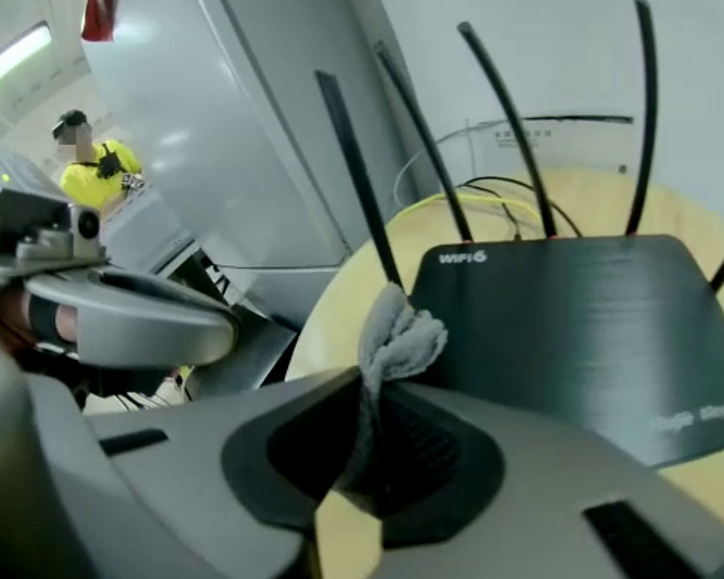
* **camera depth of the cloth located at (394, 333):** 114 millimetres
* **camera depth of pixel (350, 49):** 365 millimetres
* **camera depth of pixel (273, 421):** 59 millimetres
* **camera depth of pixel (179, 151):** 308 millimetres
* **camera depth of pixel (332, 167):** 363 millimetres
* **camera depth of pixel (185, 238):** 672 millimetres
